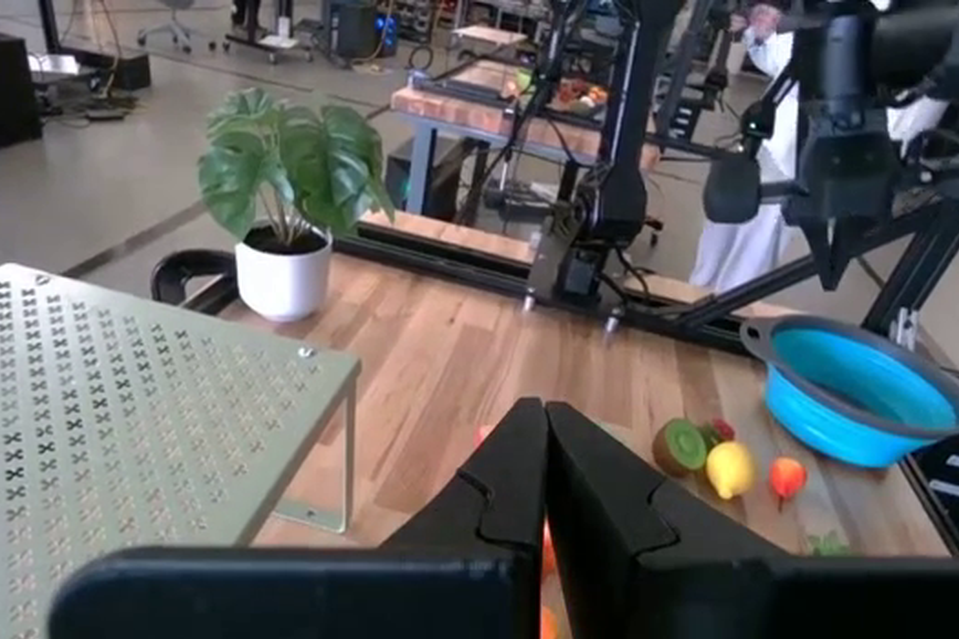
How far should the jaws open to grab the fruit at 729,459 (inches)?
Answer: 1.6 inches
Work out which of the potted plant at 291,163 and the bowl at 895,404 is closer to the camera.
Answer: The potted plant
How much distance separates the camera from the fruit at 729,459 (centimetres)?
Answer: 51.6 centimetres
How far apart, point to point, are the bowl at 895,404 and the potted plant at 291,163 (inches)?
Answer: 26.5 inches
